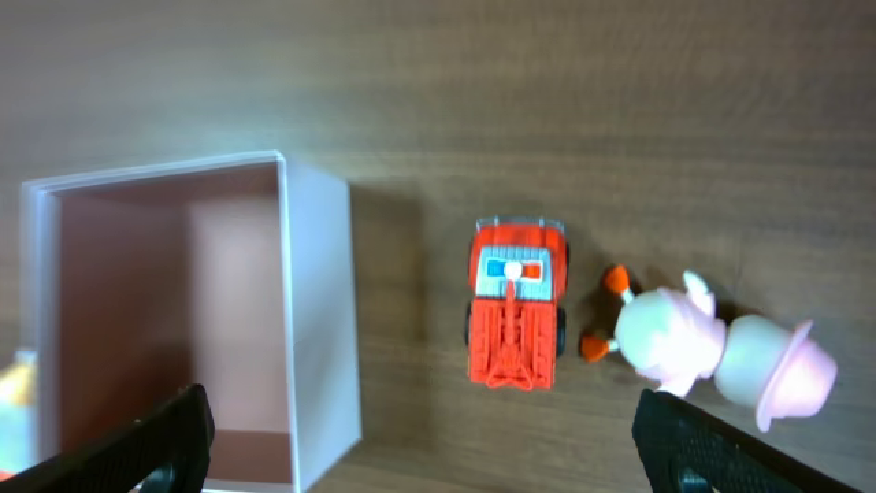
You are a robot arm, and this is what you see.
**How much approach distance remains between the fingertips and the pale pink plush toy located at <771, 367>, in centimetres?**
10.8 cm

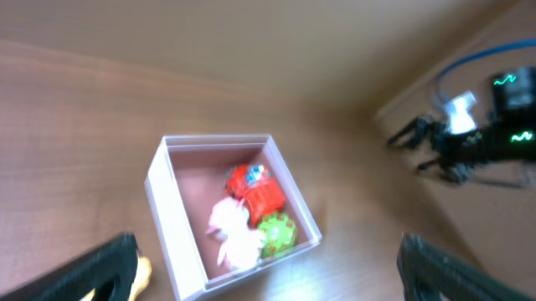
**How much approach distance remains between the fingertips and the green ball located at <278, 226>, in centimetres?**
23.7 cm

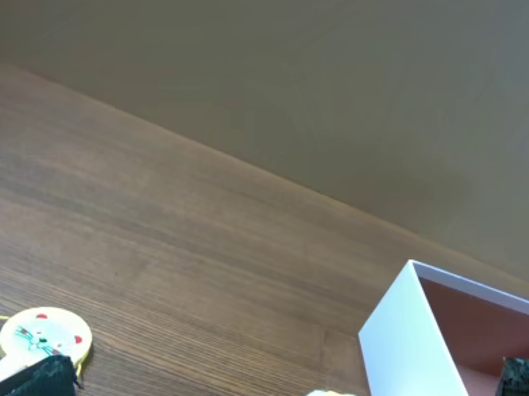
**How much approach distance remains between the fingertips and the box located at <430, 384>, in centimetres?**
13.3 cm

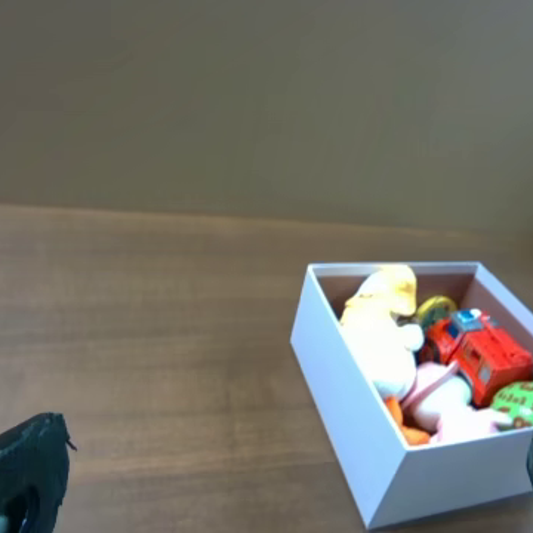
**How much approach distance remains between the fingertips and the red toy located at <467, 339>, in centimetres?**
28.1 cm

